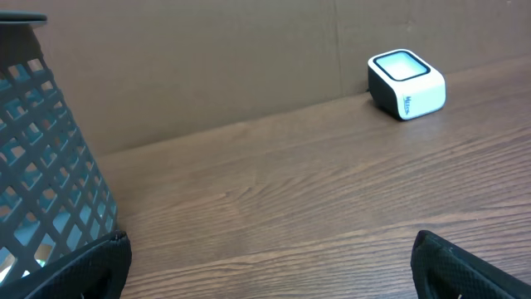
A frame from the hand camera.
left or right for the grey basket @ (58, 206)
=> Confirmed: left.
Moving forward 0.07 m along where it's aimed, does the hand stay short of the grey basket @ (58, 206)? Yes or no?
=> Yes
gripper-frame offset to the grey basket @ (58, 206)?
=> It's 0.183 m to the left, 0.076 m down and 0.119 m forward in the gripper's frame.
